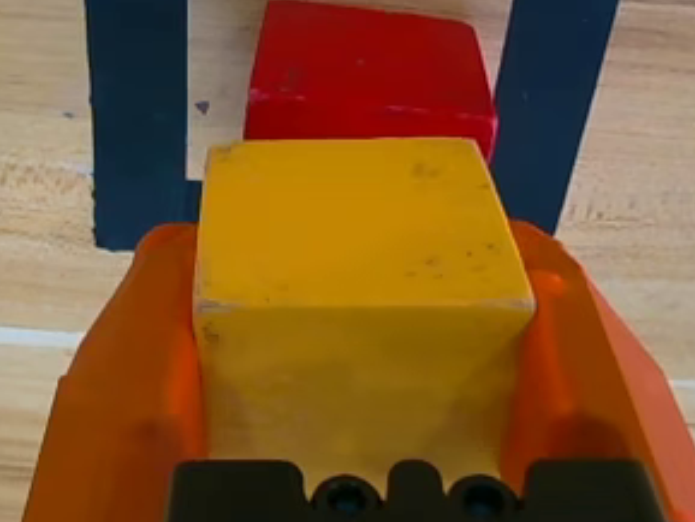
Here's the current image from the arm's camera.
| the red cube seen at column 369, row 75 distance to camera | 15.5 cm |
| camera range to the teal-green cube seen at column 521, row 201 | teal-green cube not found |
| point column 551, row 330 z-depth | 11.8 cm |
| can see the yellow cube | YES |
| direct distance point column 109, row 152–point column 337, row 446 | 9.5 cm |
